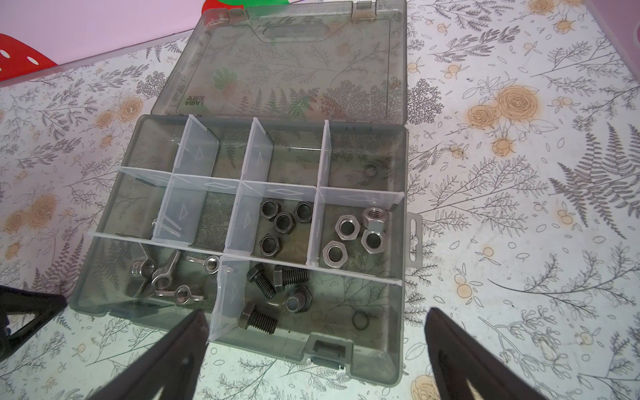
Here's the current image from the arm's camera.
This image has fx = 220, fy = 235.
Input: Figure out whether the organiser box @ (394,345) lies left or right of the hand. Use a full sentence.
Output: For alignment with the organiser box @ (394,345), the direction of travel is right.
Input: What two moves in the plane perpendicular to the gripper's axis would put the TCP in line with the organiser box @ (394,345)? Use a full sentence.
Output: The alignment correction needed for the organiser box @ (394,345) in gripper coordinates is 0.060 meters right and 0.087 meters down.
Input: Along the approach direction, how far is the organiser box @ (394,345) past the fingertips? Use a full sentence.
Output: Ignoring sideways offset, the organiser box @ (394,345) is ahead of the fingertips along the tool axis by 0.045 meters.
